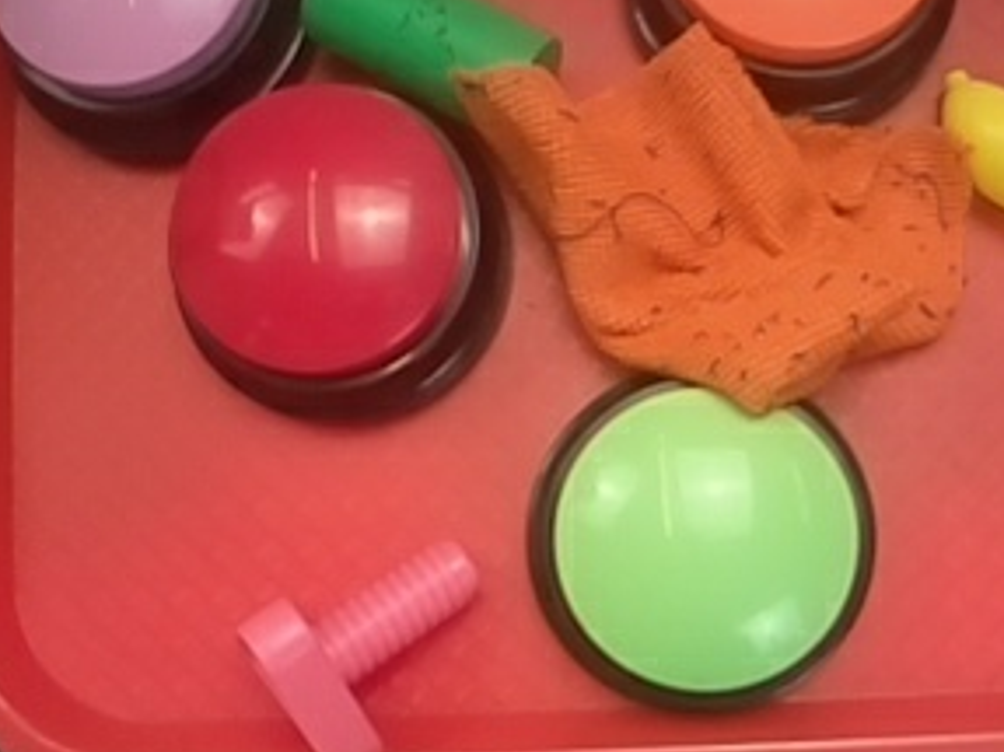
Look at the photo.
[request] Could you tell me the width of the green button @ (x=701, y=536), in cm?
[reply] 8.0 cm
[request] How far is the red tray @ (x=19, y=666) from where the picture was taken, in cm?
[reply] 28.6 cm
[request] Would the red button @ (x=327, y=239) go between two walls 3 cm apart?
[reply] nope
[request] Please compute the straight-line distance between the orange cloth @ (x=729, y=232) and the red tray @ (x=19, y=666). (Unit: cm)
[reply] 20.9 cm
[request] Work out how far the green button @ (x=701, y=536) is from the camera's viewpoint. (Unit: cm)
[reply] 26.1 cm
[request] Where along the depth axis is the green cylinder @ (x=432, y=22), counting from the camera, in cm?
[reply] 27.4 cm
